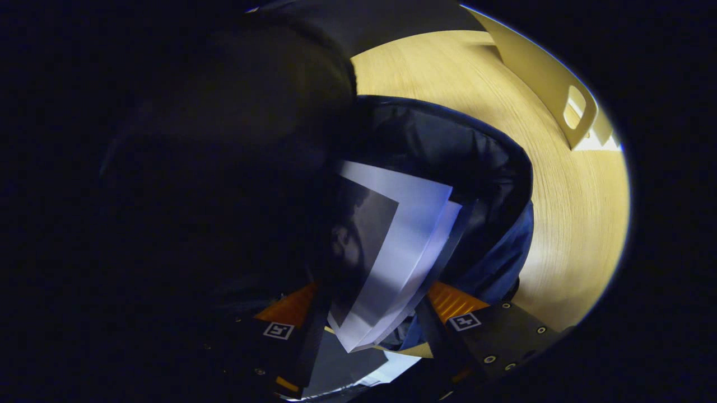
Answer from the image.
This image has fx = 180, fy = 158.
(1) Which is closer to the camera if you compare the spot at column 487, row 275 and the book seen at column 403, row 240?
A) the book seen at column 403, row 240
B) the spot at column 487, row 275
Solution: A
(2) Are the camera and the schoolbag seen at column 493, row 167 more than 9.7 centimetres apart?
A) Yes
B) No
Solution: A
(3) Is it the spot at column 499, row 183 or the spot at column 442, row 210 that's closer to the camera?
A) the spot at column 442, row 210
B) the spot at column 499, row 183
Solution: A
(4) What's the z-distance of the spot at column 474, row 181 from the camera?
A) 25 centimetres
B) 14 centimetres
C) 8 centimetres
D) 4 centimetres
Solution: B
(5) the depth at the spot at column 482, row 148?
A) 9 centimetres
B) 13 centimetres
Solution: B
